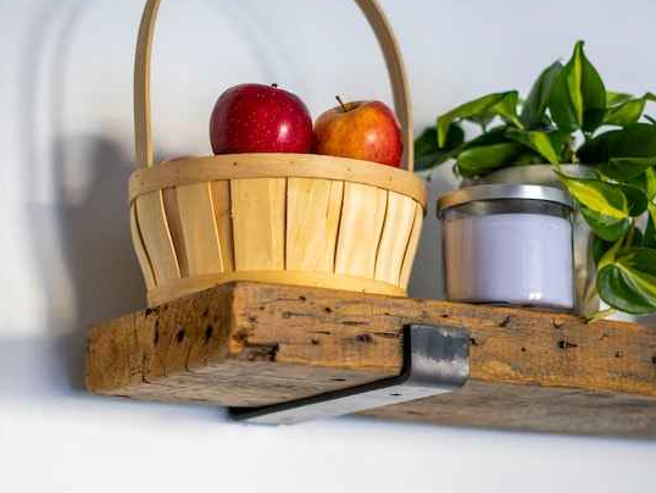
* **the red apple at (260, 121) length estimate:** 0.07 m
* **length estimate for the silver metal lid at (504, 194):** 0.10 m
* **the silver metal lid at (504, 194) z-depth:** 1.29 m
